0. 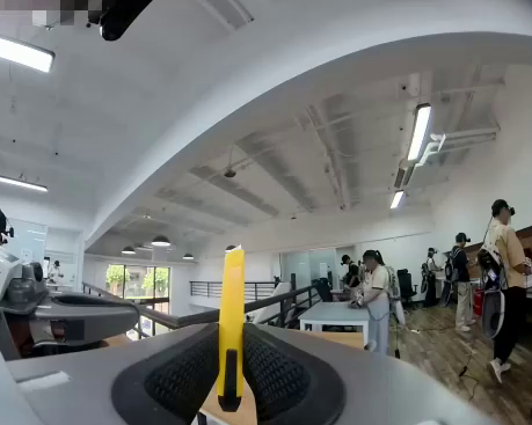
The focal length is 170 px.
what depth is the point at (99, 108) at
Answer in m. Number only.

1.63

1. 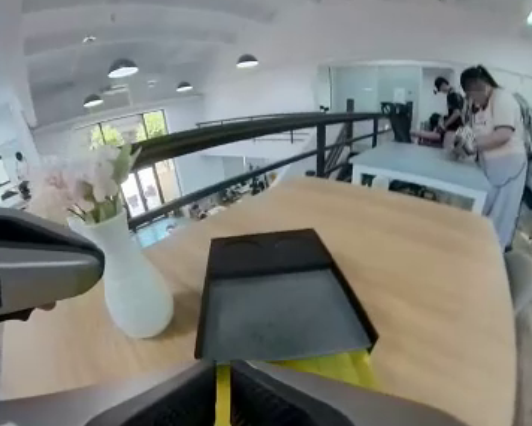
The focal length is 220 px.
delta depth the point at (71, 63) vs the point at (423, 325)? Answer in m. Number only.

3.44

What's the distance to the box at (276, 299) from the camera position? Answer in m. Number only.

0.29

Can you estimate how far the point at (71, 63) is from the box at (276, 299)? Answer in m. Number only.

6.83

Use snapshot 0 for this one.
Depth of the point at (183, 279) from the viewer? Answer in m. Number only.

7.47

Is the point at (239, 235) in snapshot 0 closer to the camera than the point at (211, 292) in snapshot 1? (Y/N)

N

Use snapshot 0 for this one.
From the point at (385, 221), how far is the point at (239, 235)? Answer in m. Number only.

5.67

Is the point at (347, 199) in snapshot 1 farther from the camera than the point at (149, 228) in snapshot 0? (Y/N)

N

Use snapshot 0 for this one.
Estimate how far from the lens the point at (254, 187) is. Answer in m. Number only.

4.99

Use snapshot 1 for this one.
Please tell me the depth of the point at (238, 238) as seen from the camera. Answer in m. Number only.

0.41

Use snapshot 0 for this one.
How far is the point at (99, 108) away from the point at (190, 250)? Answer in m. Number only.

7.34

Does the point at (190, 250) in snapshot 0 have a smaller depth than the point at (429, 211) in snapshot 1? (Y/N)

N

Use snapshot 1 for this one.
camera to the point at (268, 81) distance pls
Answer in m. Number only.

6.24

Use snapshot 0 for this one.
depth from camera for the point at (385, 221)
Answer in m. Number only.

5.40

